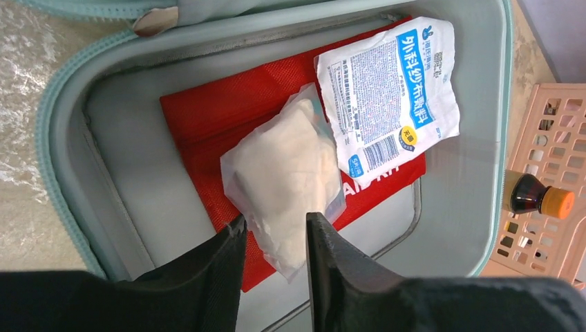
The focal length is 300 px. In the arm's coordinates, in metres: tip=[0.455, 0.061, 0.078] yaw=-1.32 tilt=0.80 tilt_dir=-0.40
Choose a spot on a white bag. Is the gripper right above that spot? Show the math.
White bag: pixel (387, 93)
Where the gripper would land: (274, 213)
Offset right in the image ≈ 0.088 m
Offset up in the image ≈ 0.063 m
Image right, in the arm's axes = (cos(yaw), sin(yaw)) = (cos(-1.32), sin(-1.32)) = (0.248, -0.969)
Image up, in the arm's axes = (-sin(yaw), cos(yaw)) = (0.969, 0.248)
Move = offset right · image right + offset up · image up = 0.088 · (0.248, -0.969) + 0.063 · (0.969, 0.248) = (0.083, -0.070) m
Target = tip + move = (0.455, 0.061) + (0.083, -0.070) = (0.538, -0.009) m
Distance to move = √(0.083² + (-0.070)²) = 0.109 m
Lined up (within 0.02 m)? 0.109 ≥ 0.02, so no
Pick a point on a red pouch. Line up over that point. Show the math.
Red pouch: pixel (238, 100)
Where the gripper would land: (274, 213)
Offset right in the image ≈ -0.004 m
Offset up in the image ≈ 0.057 m
Image right, in the arm's axes = (cos(yaw), sin(yaw)) = (cos(-1.32), sin(-1.32)) = (0.248, -0.969)
Image up, in the arm's axes = (-sin(yaw), cos(yaw)) = (0.969, 0.248)
Move = offset right · image right + offset up · image up = -0.004 · (0.248, -0.969) + 0.057 · (0.969, 0.248) = (0.054, 0.018) m
Target = tip + move = (0.455, 0.061) + (0.054, 0.018) = (0.509, 0.079) m
Distance to move = √(0.054² + 0.018²) = 0.057 m
Lined up already (within 0.02 m)? 0.057 ≥ 0.02, so no
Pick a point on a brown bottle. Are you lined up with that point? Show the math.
Brown bottle: pixel (528, 197)
Where the gripper would land: (274, 213)
Offset right in the image ≈ 0.281 m
Offset up in the image ≈ -0.035 m (as if seen from straight overhead; perspective puts the point's pixel above the landing spot)
Image right, in the arm's axes = (cos(yaw), sin(yaw)) = (cos(-1.32), sin(-1.32)) = (0.248, -0.969)
Image up, in the arm's axes = (-sin(yaw), cos(yaw)) = (0.969, 0.248)
Move = offset right · image right + offset up · image up = 0.281 · (0.248, -0.969) + (-0.035) · (0.969, 0.248) = (0.036, -0.281) m
Target = tip + move = (0.455, 0.061) + (0.036, -0.281) = (0.491, -0.220) m
Distance to move = √(0.036² + (-0.281)²) = 0.283 m
Lined up (within 0.02 m)? 0.283 ≥ 0.02, so no
